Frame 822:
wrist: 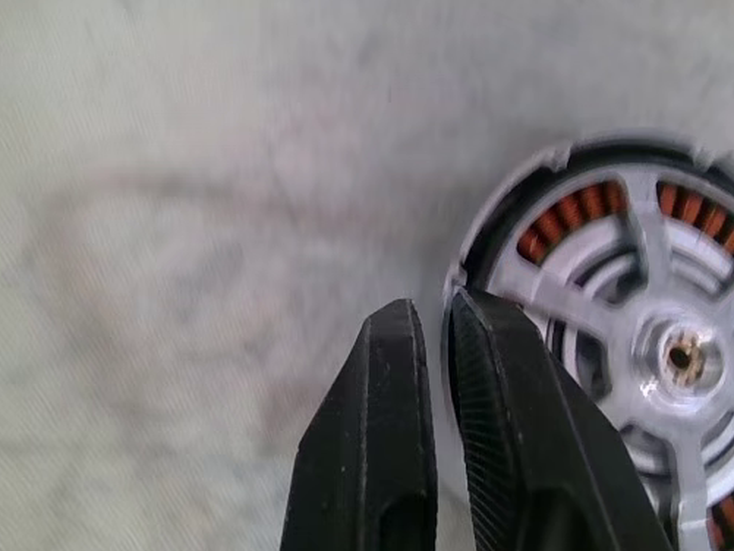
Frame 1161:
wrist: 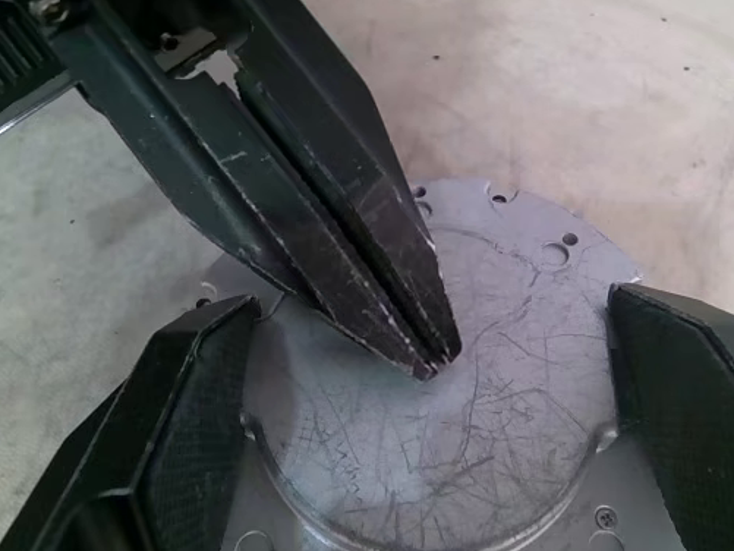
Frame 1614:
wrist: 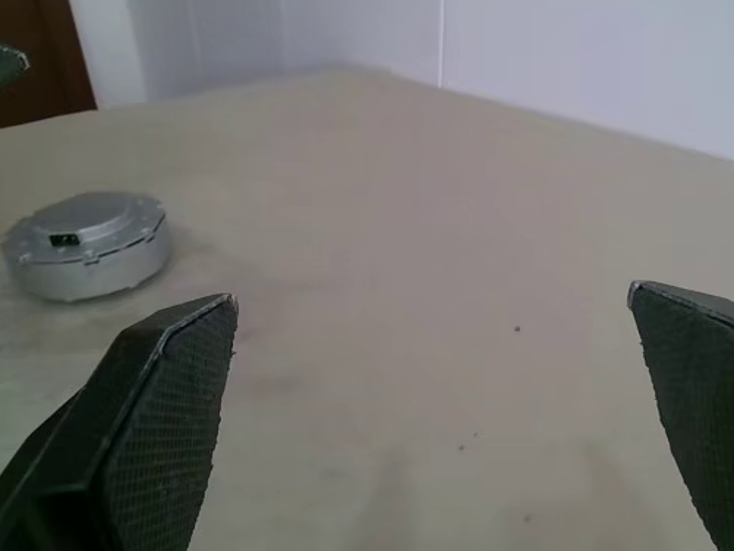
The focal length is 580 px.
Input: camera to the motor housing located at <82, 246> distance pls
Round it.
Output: 33 cm
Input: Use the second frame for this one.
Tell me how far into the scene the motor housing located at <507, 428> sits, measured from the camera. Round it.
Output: 9 cm
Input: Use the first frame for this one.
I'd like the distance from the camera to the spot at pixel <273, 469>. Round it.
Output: 13 cm
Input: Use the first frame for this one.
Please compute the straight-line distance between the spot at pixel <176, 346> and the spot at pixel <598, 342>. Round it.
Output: 9 cm
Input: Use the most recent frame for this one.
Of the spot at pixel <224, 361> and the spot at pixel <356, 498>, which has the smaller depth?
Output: The spot at pixel <224, 361>
